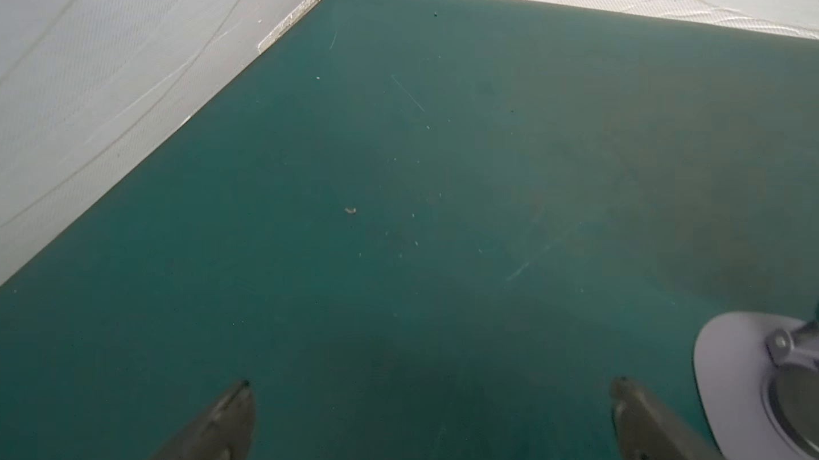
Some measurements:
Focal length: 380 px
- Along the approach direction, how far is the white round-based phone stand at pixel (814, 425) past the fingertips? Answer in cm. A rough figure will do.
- 3 centimeters ahead.
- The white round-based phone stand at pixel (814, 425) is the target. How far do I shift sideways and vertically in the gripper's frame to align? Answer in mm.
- Move the gripper 148 millimeters to the right and 56 millimeters down.
